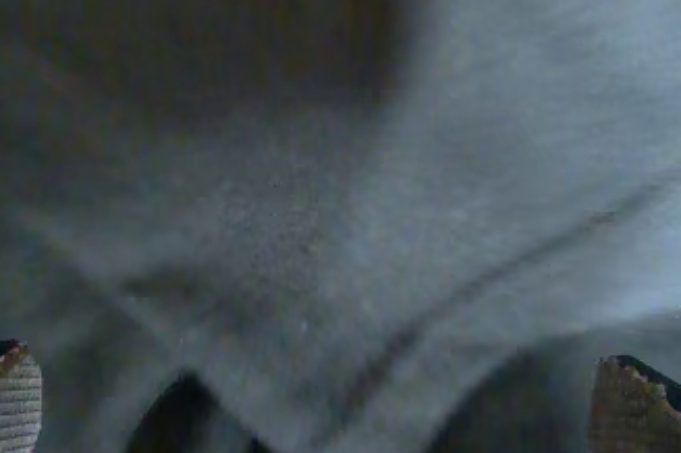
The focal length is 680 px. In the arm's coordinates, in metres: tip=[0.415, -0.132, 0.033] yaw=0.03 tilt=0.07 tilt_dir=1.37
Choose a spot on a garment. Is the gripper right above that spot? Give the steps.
Garment: at (343, 94)
Going straight down, the gripper lands at: (312, 231)
Gap right in the picture ≈ 0.006 m
Gap up in the picture ≈ 0.029 m
Picture right, in the arm's axes = (cos(yaw), sin(yaw)) = (cos(0.03), sin(0.03)) = (1.000, 0.030)
Picture up, in the arm's axes = (-sin(yaw), cos(yaw)) = (-0.030, 1.000)
Move = gap right * picture right + gap up * picture up = 0.006 * (1.000, 0.030) + 0.029 * (-0.030, 1.000) = (0.005, 0.029) m
Target = tip + move = (0.415, -0.132) + (0.005, 0.029) = (0.420, -0.103) m
Distance to move = sqrt(0.005^2 + 0.029^2) = 0.029 m
Lined up (within 0.02 m)? 0.029 >= 0.02, so no
